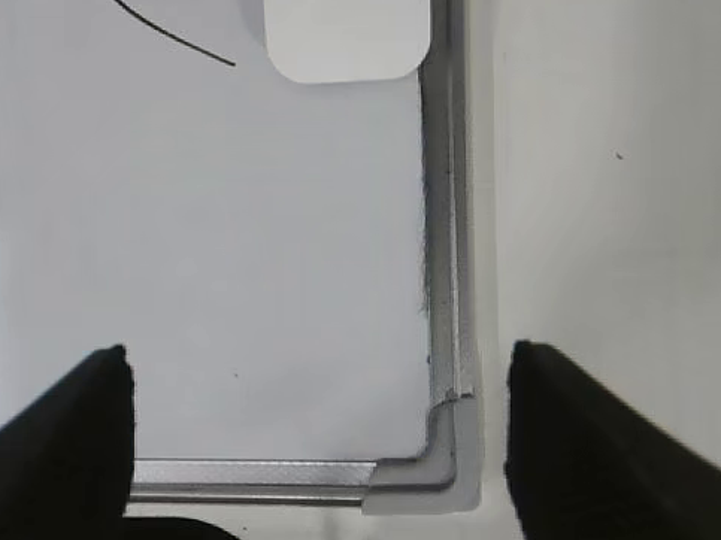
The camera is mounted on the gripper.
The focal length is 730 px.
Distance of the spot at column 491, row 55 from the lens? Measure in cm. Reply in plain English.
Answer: The camera sees the spot at column 491, row 55 at a depth of 30.2 cm.
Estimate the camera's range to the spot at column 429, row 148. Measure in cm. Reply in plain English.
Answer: In this image, the depth of the spot at column 429, row 148 is roughly 29.8 cm.
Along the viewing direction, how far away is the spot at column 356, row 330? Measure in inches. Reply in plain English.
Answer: Along the camera's viewing axis, the spot at column 356, row 330 is 12.1 in out.
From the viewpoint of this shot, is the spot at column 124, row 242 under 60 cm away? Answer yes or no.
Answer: Yes.
